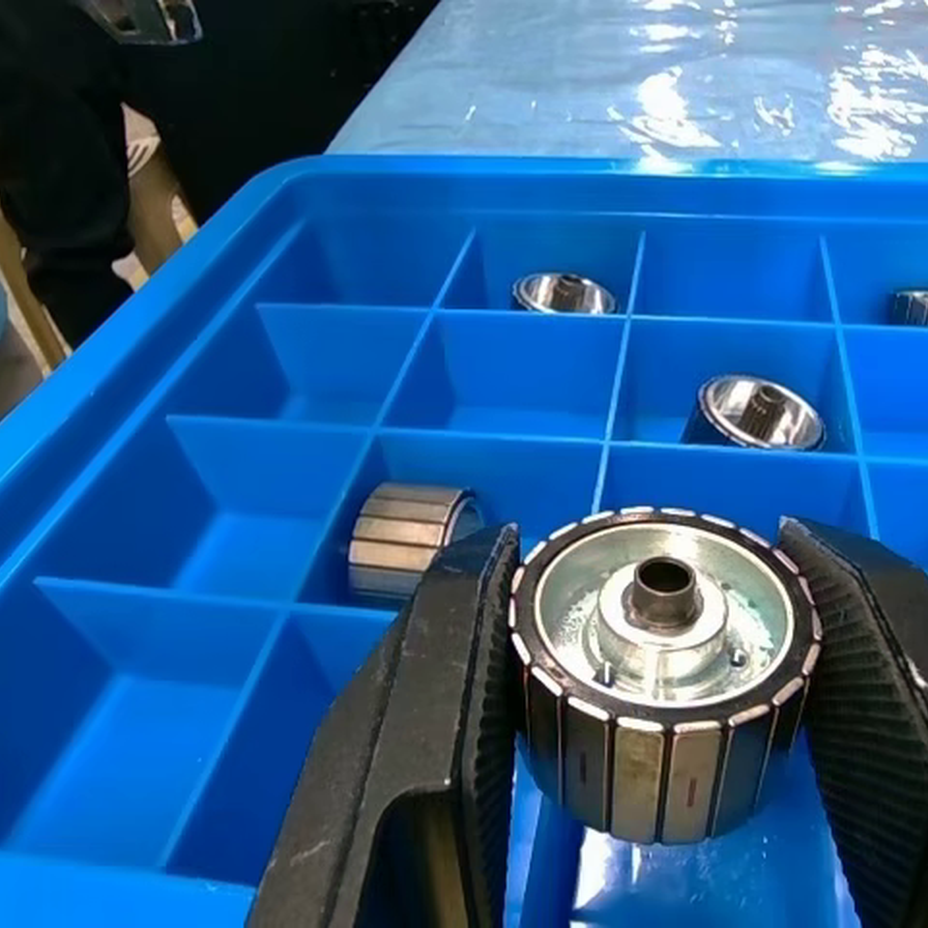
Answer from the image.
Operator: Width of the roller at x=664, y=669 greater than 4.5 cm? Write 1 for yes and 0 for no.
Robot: 0
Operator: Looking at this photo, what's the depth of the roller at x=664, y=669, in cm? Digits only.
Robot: 7
